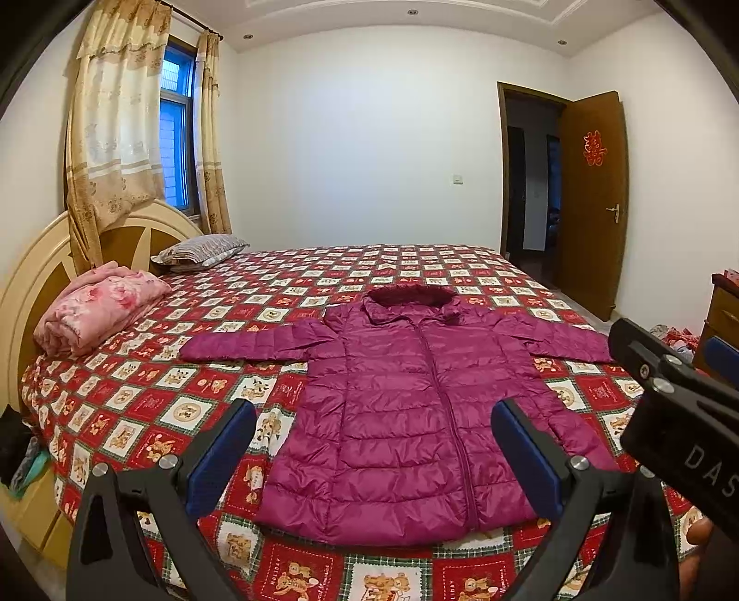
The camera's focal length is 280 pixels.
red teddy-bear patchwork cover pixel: [138, 397]
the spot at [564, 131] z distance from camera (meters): 1.83
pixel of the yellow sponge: Not in frame
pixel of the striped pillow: [202, 249]
